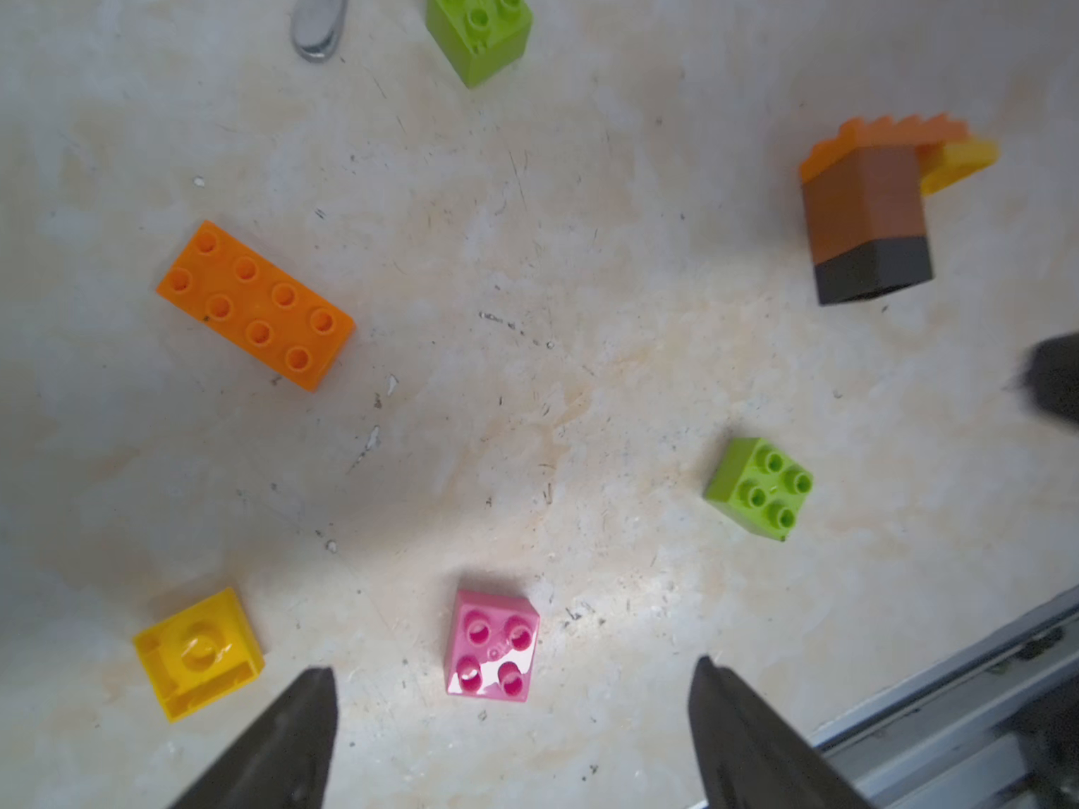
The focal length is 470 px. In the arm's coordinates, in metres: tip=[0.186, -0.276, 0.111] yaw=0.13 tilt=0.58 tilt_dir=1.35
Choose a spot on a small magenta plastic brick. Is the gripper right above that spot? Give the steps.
Small magenta plastic brick: pixel (493, 640)
Going straight down, the gripper lands at: (449, 561)
Gap right in the image ≈ 0.014 m
Gap up in the image ≈ -0.023 m
Image right, in the arm's axes = (cos(yaw), sin(yaw)) = (cos(0.13), sin(0.13)) = (0.992, 0.130)
Image up, in the arm's axes = (-sin(yaw), cos(yaw)) = (-0.130, 0.992)
Move = gap right × image right + gap up × image up = 0.014 × (0.992, 0.130) + (-0.023) × (-0.130, 0.992) = (0.017, -0.021) m
Goal = tip + move = (0.186, -0.276) + (0.017, -0.021) = (0.203, -0.297) m
Distance to move = √(0.017² + (-0.021)²) = 0.027 m
Lined up (within 0.02 m)? 0.027 ≥ 0.02, so no
